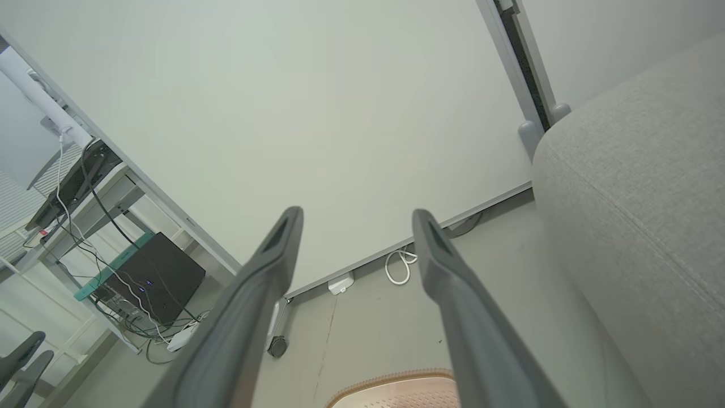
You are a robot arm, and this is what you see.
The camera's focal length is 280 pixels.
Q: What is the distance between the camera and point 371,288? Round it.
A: ~91cm.
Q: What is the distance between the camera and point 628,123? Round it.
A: ~30cm.
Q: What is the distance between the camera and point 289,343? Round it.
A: ~95cm.
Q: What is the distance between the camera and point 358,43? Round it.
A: ~61cm.
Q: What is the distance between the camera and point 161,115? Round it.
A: ~73cm.
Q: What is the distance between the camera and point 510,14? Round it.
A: ~56cm.
